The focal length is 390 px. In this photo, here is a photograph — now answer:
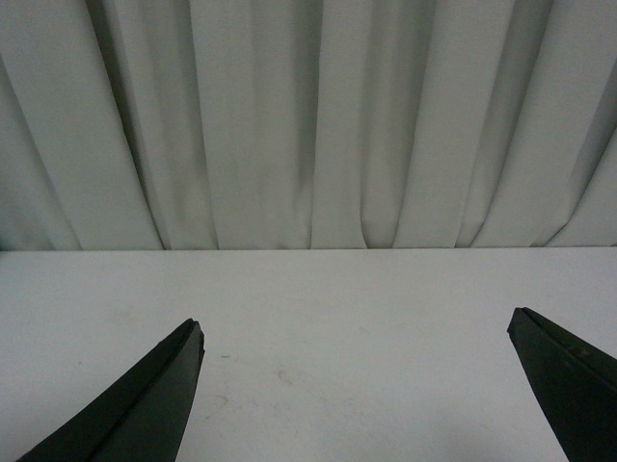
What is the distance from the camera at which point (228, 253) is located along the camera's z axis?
60.6cm

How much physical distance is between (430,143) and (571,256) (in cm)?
30.7

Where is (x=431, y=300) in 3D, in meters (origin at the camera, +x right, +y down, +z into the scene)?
(0.161, 0.086, 0.505)

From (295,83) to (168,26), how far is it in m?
0.16

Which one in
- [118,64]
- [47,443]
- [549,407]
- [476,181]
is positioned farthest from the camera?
[476,181]

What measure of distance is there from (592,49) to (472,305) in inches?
12.73

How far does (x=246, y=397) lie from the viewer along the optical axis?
1.247 feet

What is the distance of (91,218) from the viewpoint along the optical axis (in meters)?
0.57

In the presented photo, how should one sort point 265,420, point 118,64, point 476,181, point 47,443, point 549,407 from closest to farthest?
point 47,443 < point 549,407 < point 265,420 < point 118,64 < point 476,181

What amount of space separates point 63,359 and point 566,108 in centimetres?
65.9

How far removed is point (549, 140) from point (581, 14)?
0.459 feet

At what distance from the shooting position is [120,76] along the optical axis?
0.47 metres

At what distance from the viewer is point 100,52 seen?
17.82 inches

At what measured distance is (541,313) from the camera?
0.48 metres

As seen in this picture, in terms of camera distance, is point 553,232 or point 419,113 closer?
point 419,113

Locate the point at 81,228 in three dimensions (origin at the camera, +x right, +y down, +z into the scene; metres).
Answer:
(-0.350, -0.011, 0.587)

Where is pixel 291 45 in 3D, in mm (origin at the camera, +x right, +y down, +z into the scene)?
(-20, -218, 437)

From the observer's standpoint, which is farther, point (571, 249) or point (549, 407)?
point (571, 249)

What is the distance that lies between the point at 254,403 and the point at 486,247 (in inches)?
17.20

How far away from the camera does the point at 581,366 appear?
7.6 cm

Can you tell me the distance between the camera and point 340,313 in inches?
19.19

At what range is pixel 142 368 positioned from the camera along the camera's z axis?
0.08m

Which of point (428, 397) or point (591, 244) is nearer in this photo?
point (428, 397)
